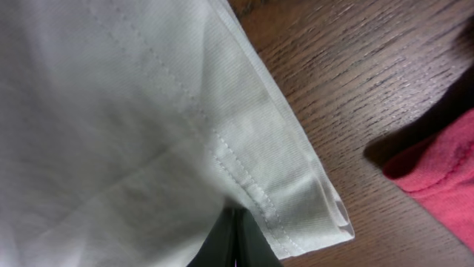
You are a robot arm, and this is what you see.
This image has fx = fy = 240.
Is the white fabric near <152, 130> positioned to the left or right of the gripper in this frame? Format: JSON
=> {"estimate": "left"}
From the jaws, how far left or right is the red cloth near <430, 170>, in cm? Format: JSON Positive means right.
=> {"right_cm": 6}
